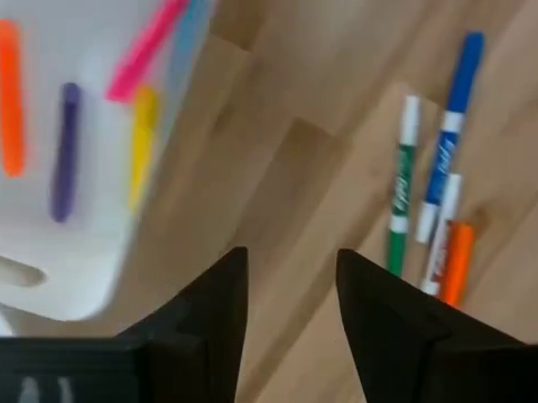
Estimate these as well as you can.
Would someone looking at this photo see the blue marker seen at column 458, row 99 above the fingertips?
Yes

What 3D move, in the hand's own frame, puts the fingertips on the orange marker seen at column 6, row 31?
Left 161 millimeters; up 78 millimeters; forward 132 millimeters

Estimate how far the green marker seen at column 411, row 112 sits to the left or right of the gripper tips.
Right 81 millimeters

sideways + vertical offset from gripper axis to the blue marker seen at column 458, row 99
Right 108 millimeters; up 41 millimeters

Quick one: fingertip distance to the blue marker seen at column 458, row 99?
About 177 millimeters

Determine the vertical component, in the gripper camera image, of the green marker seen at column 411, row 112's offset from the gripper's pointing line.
Up 32 millimeters

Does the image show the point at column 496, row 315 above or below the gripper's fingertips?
Below

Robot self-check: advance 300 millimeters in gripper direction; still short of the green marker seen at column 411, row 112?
No

